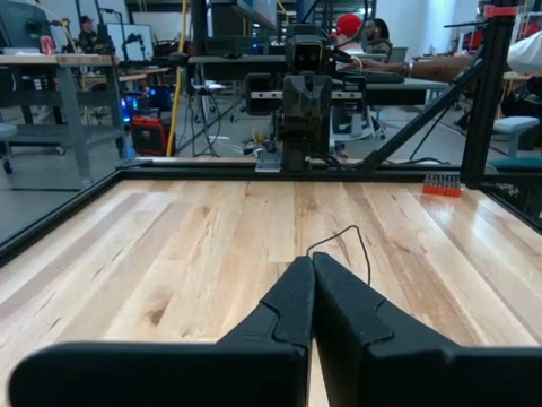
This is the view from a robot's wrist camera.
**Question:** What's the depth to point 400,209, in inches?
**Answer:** Somewhere near 23.8 in.

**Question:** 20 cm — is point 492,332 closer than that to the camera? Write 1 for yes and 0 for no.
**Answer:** 0

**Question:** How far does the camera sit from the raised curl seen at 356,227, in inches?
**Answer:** About 21.4 in.

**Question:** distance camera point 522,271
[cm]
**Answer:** 43.0 cm or so.

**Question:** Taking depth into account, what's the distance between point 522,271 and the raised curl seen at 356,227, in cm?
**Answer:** ~21.6 cm

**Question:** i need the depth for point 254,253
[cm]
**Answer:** Roughly 48.7 cm.

